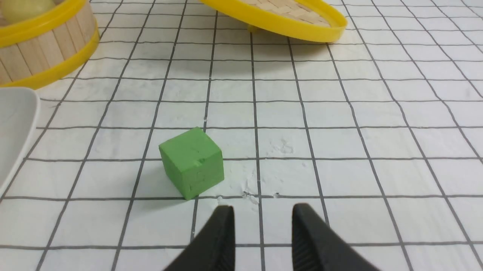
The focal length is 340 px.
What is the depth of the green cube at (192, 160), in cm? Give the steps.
True size ≈ 4.8 cm
Opposite edges: (177, 135), (209, 188)
Size in pixels = √((209 - 177)² + (188 - 135)²) = 62 px
Distance from the camera = focal length · true size / size in pixels = 340 · 4.8 / 62 = 26.3 cm
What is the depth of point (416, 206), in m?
0.263
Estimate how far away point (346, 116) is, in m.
0.341
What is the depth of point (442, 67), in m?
0.408
